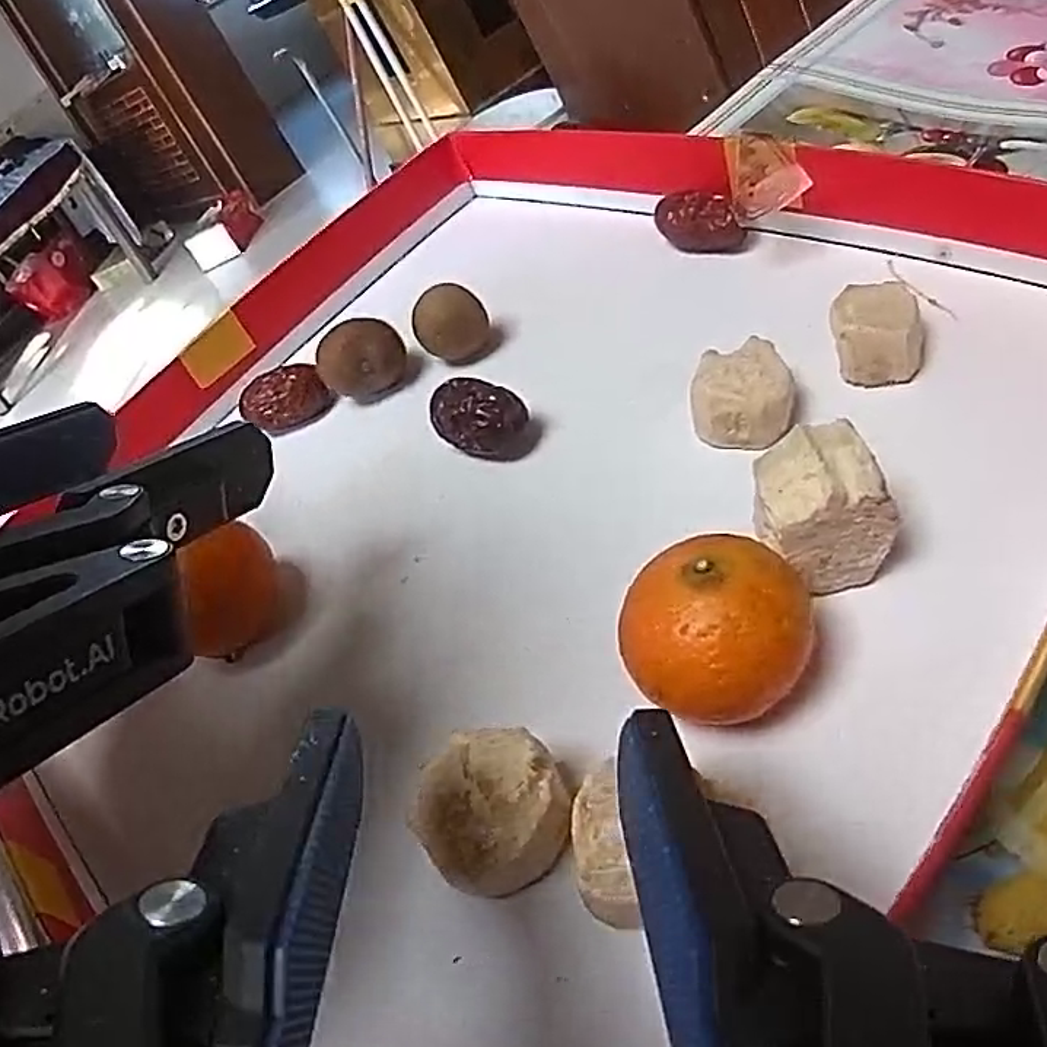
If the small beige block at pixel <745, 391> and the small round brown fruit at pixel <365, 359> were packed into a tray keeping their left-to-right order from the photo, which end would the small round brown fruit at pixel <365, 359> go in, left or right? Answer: left
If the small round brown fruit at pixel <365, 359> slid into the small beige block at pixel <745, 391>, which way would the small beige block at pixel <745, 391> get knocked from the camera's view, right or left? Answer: right
